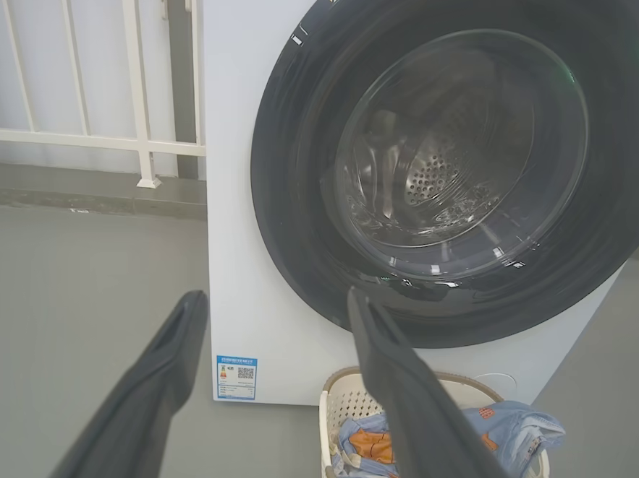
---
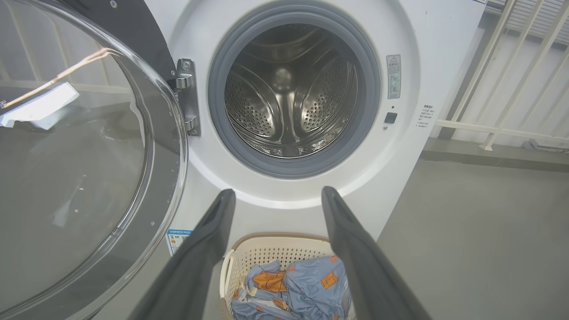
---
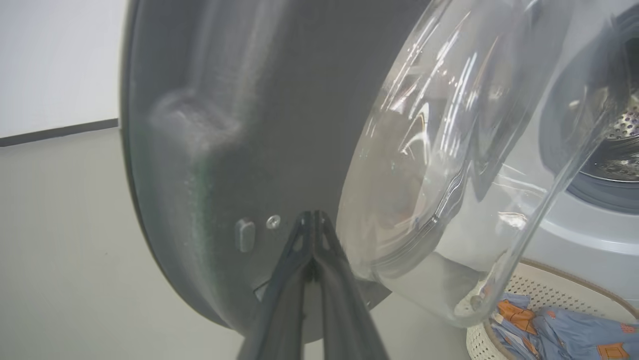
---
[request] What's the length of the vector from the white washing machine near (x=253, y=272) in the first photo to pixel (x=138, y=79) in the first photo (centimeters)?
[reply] 81.3 centimeters
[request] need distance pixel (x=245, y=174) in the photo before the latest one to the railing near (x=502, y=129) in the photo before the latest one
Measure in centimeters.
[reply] 159.8 centimeters
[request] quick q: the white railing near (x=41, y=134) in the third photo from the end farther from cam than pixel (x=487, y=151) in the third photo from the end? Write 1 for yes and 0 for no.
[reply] 1
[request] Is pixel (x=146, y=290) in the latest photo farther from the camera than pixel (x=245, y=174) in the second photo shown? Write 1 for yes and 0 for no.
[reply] 1
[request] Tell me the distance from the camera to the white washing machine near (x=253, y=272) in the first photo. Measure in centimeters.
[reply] 47.6 centimeters
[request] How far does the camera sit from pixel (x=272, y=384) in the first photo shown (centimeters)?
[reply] 58.5 centimeters
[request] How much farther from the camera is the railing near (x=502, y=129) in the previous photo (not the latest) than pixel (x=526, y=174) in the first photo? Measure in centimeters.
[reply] 79.0 centimeters
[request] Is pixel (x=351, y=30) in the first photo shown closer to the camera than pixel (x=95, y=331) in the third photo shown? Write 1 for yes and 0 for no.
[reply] 1
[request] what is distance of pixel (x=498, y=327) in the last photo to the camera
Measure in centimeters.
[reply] 43.9 centimeters
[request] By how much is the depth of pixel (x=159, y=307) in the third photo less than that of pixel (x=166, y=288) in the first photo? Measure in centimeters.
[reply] 32.0 centimeters
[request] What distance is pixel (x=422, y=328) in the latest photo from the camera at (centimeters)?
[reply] 50.4 centimeters
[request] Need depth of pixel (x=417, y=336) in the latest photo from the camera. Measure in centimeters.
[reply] 49.5 centimeters
